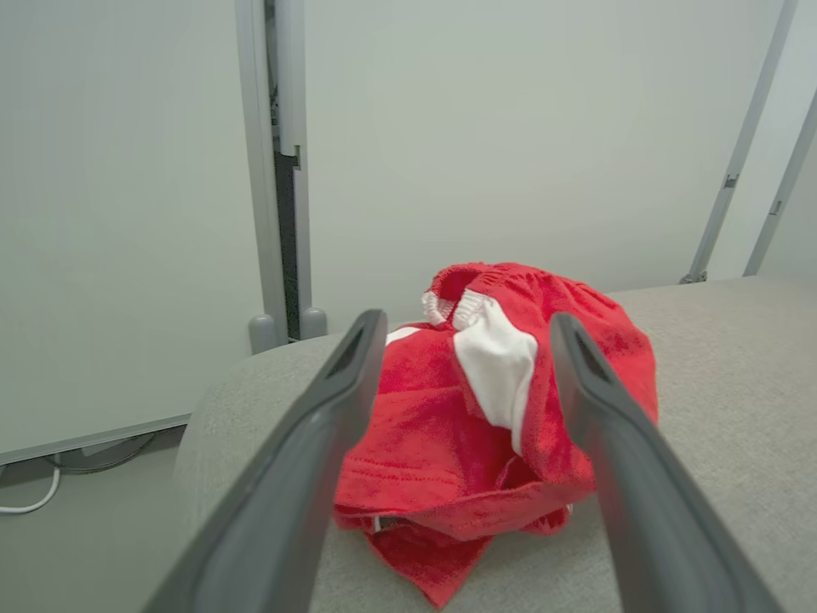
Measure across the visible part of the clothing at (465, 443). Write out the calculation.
Real size ~ 17.4 cm
Endpoints: (375, 552), (593, 290)
Size in pixels = sqrt((593 - 375)**2 + (552 - 290)**2) = 341 px
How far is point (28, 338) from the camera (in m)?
0.513
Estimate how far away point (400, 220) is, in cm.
69.8
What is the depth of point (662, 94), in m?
0.844
